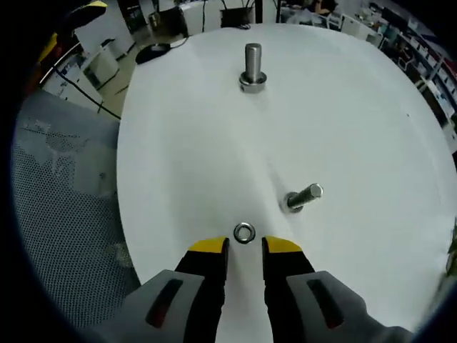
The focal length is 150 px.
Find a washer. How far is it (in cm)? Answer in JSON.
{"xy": [244, 233], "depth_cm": 12.7}
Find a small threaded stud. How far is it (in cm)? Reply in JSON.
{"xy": [303, 197], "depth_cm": 8.9}
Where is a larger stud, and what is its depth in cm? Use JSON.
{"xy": [252, 67], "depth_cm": 15.2}
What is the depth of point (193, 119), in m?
0.174
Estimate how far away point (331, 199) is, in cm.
13.1
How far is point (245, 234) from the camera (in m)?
0.126
